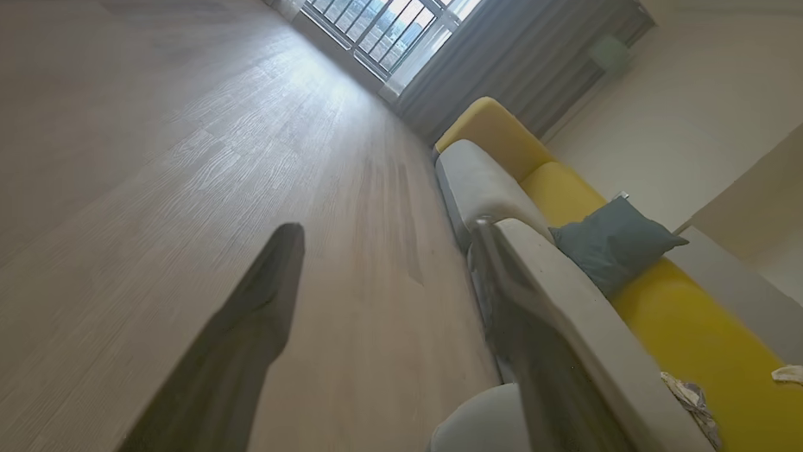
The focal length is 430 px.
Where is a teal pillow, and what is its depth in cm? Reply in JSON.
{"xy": [615, 242], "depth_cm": 191.7}
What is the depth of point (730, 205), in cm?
223.8
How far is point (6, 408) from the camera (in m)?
0.48
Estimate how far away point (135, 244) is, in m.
0.80
